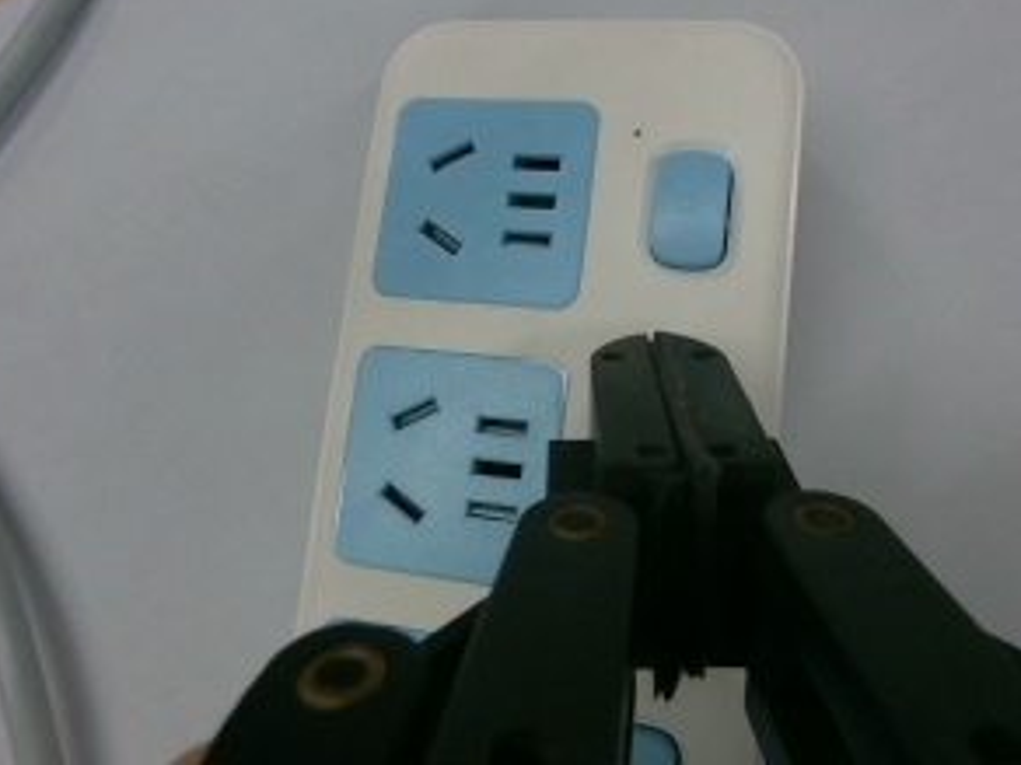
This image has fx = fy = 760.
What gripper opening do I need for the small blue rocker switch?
1.1 centimetres
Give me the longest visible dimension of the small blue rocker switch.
1.8 centimetres
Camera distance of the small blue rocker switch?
11.3 centimetres
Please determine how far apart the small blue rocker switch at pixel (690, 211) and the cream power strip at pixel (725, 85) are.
2.1 centimetres
